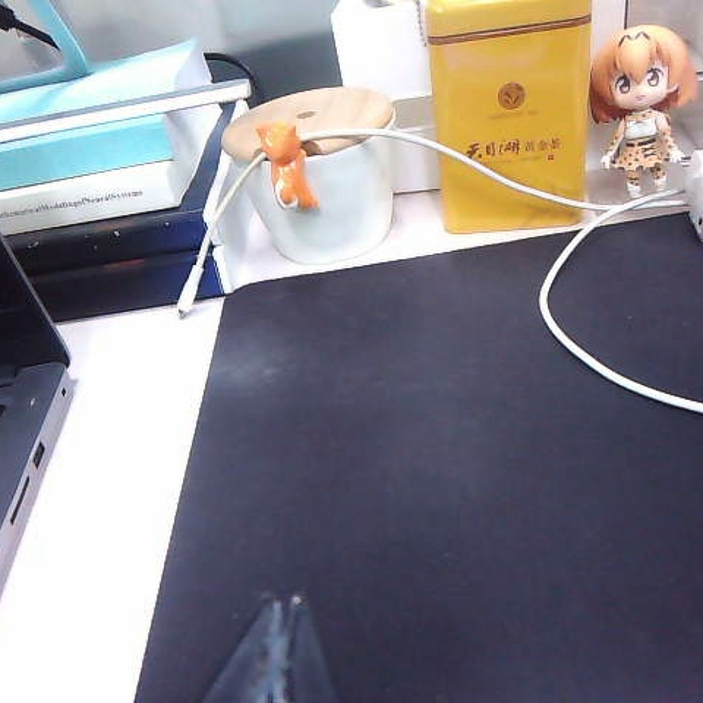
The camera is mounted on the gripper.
How far are you from the yellow tin at (507, 110)? Measure from the fingertips. Answer: Close to 333 mm.
